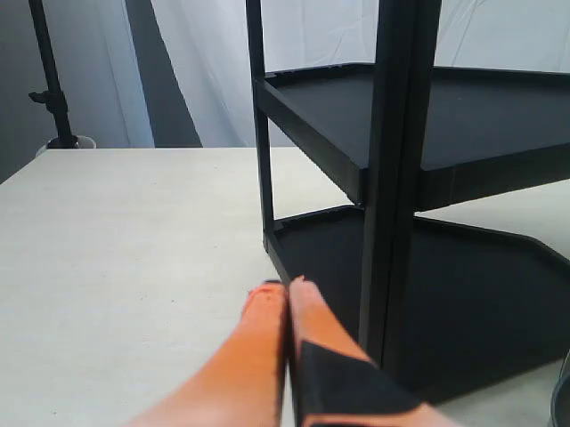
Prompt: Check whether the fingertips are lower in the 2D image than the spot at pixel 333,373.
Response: no

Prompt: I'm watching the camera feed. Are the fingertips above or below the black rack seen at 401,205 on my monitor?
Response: below

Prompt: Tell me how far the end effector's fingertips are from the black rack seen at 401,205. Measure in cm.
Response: 10 cm

